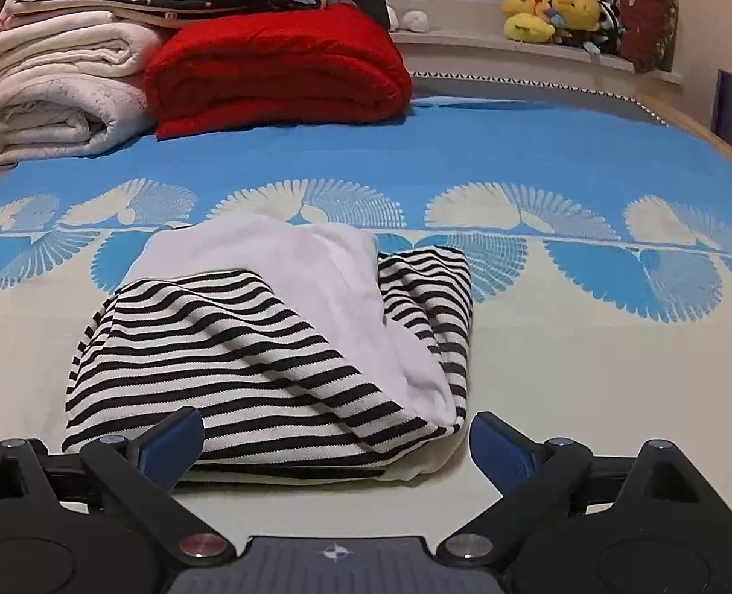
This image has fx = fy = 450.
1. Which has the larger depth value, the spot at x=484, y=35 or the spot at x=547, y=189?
the spot at x=484, y=35
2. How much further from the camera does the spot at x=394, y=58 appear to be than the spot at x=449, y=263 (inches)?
17.6in
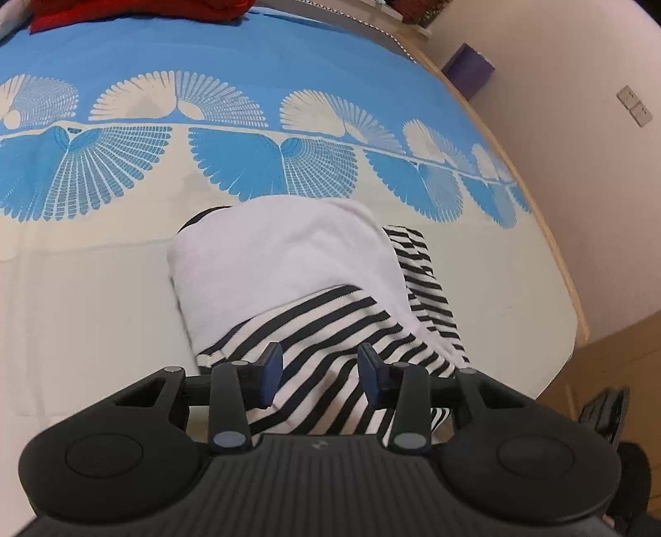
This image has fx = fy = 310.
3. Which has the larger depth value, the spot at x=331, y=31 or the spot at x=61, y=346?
the spot at x=331, y=31
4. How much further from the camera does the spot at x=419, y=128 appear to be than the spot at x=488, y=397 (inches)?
23.6in
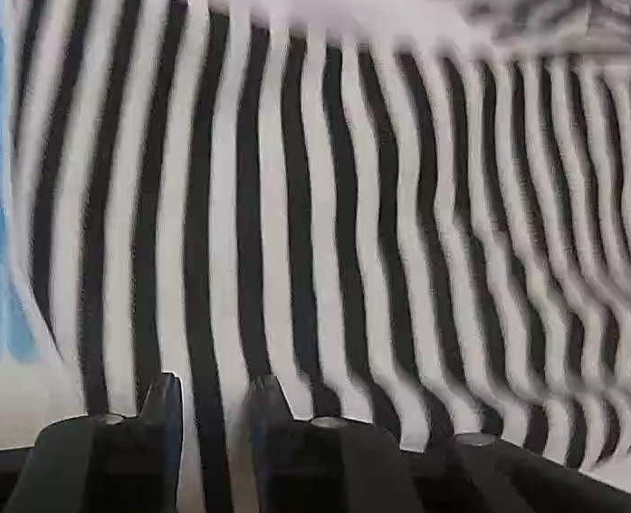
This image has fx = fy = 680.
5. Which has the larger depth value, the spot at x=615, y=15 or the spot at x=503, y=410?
the spot at x=615, y=15
